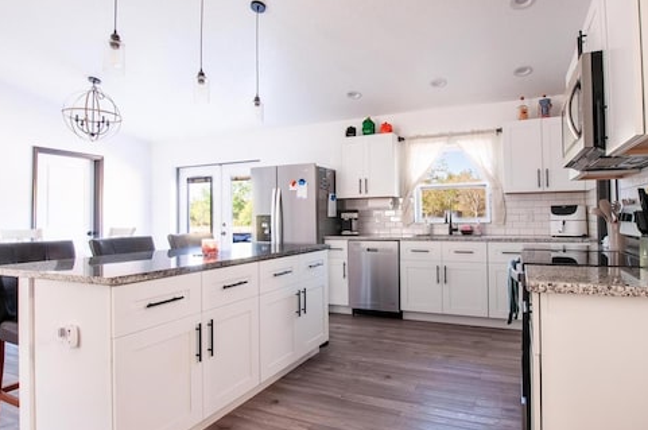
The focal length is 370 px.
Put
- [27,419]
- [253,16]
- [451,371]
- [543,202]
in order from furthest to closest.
1. [543,202]
2. [253,16]
3. [451,371]
4. [27,419]

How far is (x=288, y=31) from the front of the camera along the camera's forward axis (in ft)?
10.8

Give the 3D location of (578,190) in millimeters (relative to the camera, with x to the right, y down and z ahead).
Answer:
(2637, -250, 3544)

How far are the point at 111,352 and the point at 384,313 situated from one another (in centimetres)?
313

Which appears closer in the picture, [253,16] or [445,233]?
[253,16]

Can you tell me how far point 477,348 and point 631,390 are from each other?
6.72ft

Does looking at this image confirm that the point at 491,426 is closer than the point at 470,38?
Yes

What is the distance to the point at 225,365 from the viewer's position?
214 cm

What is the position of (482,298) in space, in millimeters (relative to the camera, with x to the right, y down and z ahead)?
(1621, 845, 3603)

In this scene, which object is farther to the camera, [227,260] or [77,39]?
[77,39]

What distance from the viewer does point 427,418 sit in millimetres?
2051

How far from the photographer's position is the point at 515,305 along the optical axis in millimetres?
1889

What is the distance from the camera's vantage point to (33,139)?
16.7ft

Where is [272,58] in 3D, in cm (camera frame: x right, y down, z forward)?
(-49, -156, 372)

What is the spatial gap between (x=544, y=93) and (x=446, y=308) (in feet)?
8.30

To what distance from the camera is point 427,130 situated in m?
4.41

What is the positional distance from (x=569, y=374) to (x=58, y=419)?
83.5 inches

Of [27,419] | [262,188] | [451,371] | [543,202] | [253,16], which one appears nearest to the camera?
[27,419]

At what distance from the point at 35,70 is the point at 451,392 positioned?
5.36 m

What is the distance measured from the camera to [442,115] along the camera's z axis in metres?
4.32

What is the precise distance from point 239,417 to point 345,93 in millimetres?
3343

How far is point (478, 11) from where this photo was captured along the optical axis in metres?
2.72

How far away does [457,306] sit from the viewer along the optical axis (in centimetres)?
375
